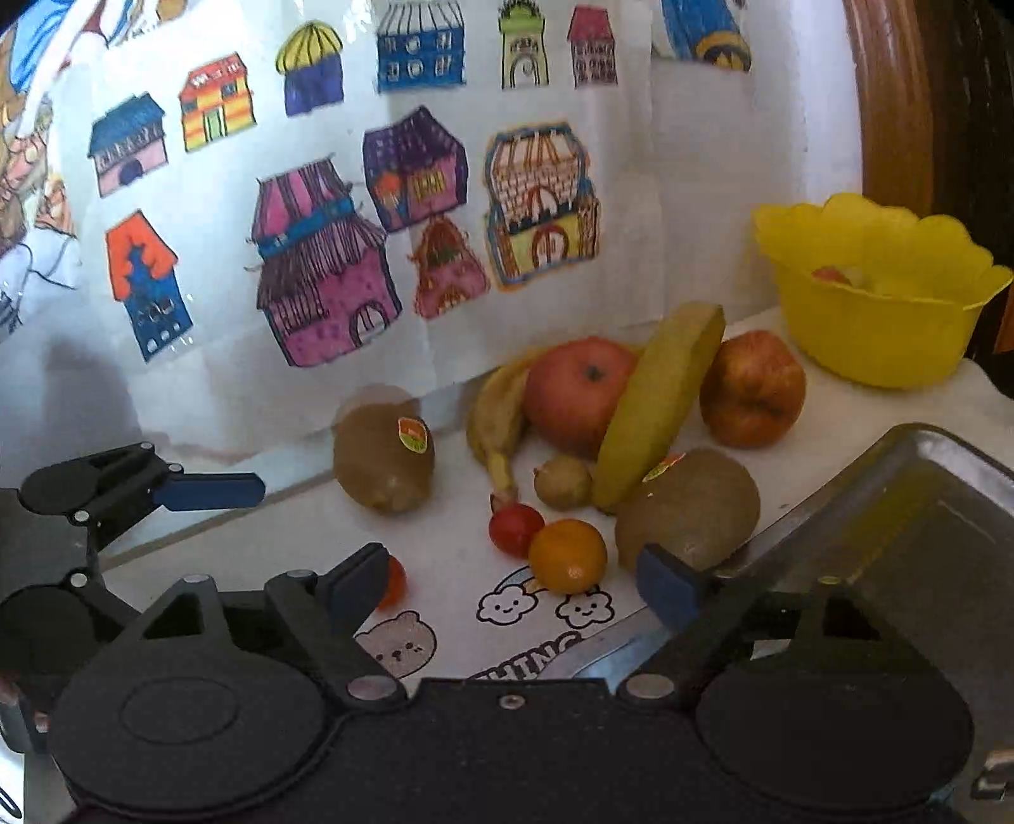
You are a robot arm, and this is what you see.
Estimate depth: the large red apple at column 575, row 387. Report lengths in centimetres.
Approximately 24 centimetres.

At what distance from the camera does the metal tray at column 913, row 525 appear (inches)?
Approximately 7 inches.

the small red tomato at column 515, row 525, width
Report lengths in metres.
Approximately 0.02 metres.

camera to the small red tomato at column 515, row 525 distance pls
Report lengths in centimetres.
Approximately 21 centimetres.

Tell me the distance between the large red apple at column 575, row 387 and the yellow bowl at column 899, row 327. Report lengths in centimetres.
Approximately 21 centimetres.

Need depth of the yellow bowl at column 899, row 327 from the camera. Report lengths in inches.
Approximately 8 inches.

